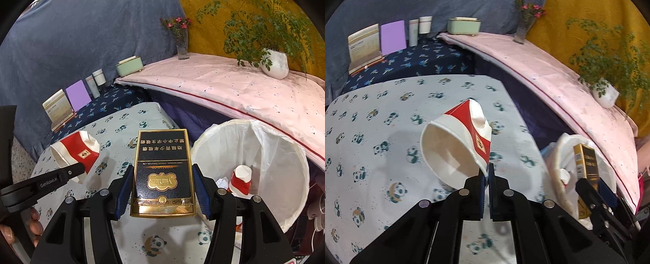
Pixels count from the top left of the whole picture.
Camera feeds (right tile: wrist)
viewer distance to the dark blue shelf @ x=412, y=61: 0.463 m.
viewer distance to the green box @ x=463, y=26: 0.586 m.
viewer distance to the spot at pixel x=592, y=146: 0.286 m.
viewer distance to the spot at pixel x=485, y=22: 0.759 m.
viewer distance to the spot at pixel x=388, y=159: 0.173 m.
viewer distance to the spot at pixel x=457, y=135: 0.094 m.
